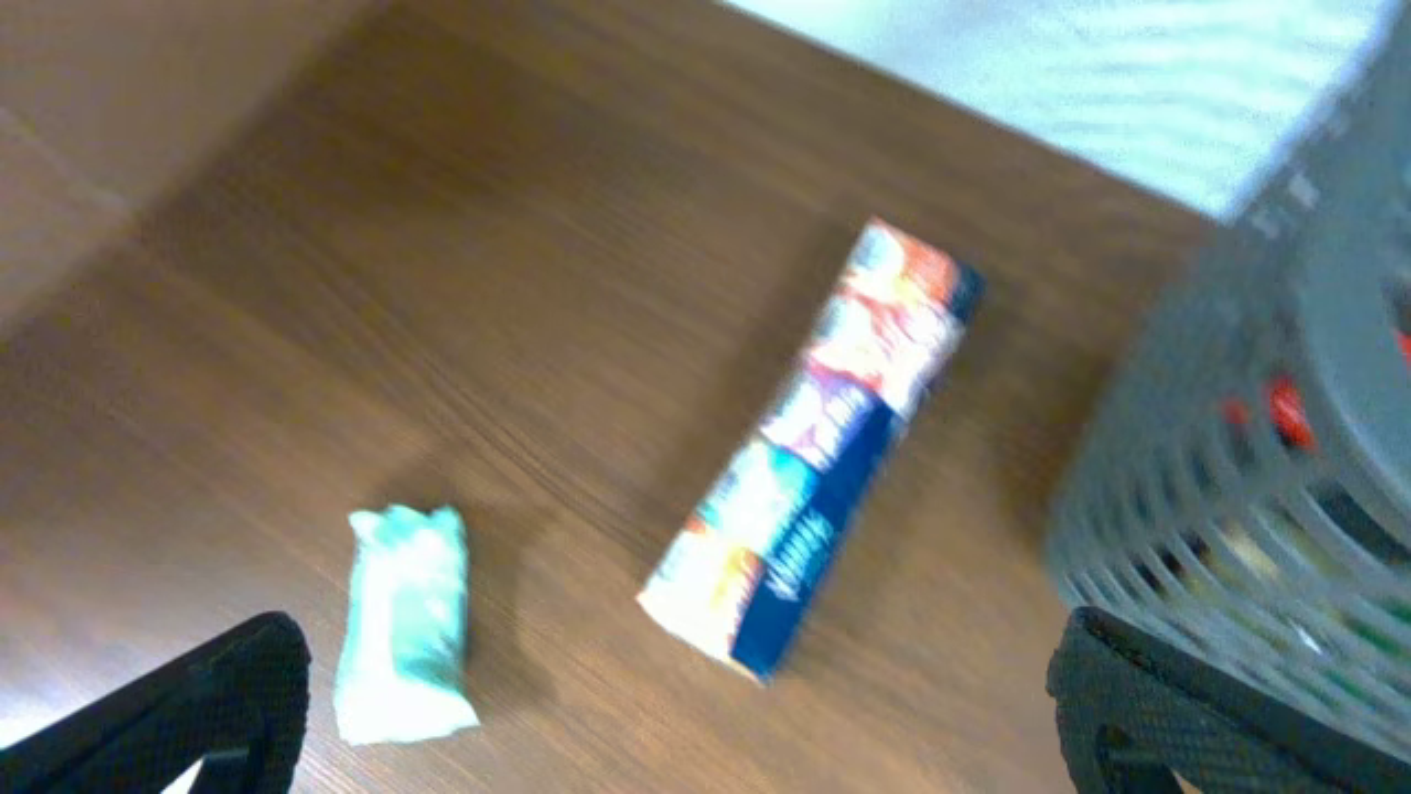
If I'm looking through this camera, how far away is the pale green packet at pixel [400, 702], in mm? No need to be exact. Leave out the unit. -> 342
From the image, estimate how long the pale green packet at pixel [400, 702] really is. Answer in mm. No need to be exact. Leave out the unit. -> 118
